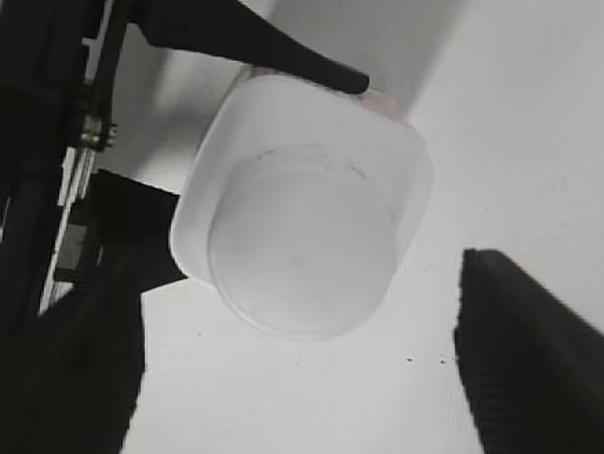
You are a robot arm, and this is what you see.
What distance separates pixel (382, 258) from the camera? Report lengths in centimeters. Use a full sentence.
Pixel (382, 258) sits 13.7 centimetres from the camera.
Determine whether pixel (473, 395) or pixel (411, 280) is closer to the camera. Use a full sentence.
Of pixel (473, 395) and pixel (411, 280), nearest the camera position is pixel (473, 395).
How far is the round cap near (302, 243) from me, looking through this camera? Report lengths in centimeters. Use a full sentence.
The camera is separated from the round cap near (302, 243) by 13.6 centimetres.
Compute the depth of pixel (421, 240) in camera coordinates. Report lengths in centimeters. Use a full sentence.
In camera coordinates, pixel (421, 240) has a depth of 26.8 centimetres.
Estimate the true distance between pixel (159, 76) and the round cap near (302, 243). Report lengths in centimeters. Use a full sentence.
The distance from pixel (159, 76) to the round cap near (302, 243) is 13.8 centimetres.
